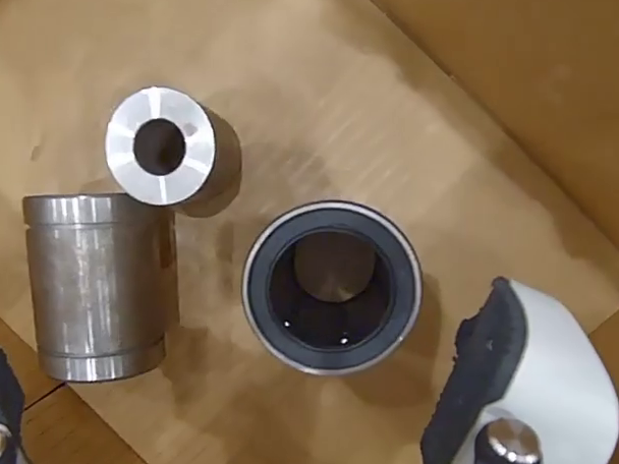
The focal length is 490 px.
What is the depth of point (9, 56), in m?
0.21
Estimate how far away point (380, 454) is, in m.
0.22
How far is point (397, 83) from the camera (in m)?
0.19
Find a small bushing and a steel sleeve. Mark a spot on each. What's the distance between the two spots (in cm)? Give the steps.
Small bushing: at (171, 147), depth ≈ 17.0 cm
Steel sleeve: at (93, 287), depth ≈ 17.3 cm
Offset across the image ≈ 5.7 cm
Depth offset = 17.3 - 17.0 = 0.3 cm
Distance = sqrt(offset across the image^2 + depth offset^2) = sqrt(5.7^2 + 0.3^2) = 5.7 cm
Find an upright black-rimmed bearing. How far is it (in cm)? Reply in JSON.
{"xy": [332, 287], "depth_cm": 20.3}
